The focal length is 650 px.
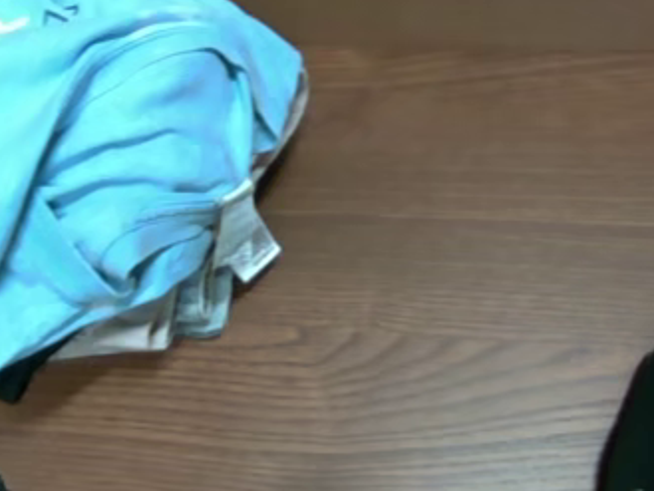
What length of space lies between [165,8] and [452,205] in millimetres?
235

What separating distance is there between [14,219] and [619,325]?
35.9 cm

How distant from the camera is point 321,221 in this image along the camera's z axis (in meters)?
0.471

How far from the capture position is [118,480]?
387 millimetres

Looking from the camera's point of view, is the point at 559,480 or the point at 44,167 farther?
the point at 559,480

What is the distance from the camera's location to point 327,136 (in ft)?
1.667

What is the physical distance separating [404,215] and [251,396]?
168mm

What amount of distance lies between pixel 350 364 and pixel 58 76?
238 mm

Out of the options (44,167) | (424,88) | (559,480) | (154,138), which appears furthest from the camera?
(424,88)

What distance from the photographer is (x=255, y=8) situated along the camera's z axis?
0.522 meters

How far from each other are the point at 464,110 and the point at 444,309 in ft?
0.560

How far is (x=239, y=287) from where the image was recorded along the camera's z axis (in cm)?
44.7

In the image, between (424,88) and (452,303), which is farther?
(424,88)

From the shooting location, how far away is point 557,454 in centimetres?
38.0

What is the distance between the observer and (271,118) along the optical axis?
40.7cm

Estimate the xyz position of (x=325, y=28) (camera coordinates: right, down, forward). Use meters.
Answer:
(-0.002, -0.175, 0.533)

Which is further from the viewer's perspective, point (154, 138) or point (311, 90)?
point (311, 90)

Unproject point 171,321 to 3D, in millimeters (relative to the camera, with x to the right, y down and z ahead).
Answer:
(-94, 46, 389)

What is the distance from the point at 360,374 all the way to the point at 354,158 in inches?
6.74

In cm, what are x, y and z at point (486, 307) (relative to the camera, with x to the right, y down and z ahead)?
(10.5, 4.1, 43.0)

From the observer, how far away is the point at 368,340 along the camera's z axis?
1.387 feet

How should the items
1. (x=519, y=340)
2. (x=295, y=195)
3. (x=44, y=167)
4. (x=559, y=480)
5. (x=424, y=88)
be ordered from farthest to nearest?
(x=424, y=88), (x=295, y=195), (x=519, y=340), (x=559, y=480), (x=44, y=167)

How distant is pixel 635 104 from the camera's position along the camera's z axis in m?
0.504
